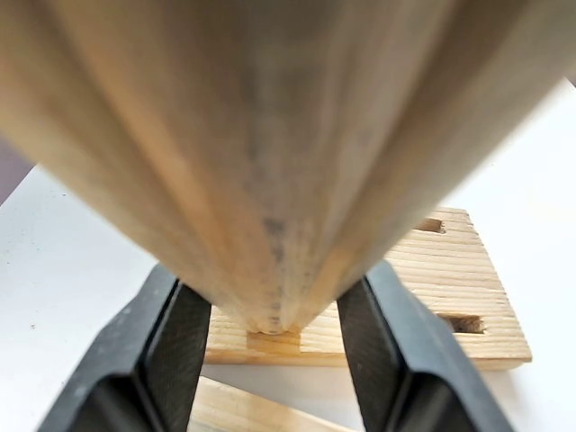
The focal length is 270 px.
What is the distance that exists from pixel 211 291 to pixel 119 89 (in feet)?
0.161

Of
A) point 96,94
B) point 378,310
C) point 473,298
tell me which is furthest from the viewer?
point 473,298

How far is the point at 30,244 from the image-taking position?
0.192m

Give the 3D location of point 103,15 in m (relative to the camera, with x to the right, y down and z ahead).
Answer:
(-0.020, -0.025, 0.031)

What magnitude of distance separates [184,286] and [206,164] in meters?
0.039

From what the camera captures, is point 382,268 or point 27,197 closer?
point 382,268

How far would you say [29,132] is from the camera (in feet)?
0.123

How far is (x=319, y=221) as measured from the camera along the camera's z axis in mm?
51

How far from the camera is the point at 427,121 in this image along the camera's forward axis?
1.53 inches

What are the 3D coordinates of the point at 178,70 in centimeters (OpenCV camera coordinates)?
(-1.3, -2.0, 3.4)

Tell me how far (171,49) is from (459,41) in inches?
1.35

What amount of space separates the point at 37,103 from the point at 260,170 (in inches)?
1.19

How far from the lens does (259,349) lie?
0.135 meters

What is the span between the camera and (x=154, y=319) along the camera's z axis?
60 millimetres

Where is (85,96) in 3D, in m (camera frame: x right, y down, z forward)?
(-0.026, -0.018, 0.036)

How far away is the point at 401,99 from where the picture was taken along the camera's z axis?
0.037m

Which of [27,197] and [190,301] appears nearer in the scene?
[190,301]

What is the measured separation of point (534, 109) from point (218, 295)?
0.073 meters

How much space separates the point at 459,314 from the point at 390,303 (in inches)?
5.32

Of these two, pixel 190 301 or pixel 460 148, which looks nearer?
pixel 460 148

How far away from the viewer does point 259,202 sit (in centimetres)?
4.6

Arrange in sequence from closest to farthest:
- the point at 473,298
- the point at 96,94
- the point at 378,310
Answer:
the point at 96,94, the point at 378,310, the point at 473,298

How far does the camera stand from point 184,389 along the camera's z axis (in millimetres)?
70
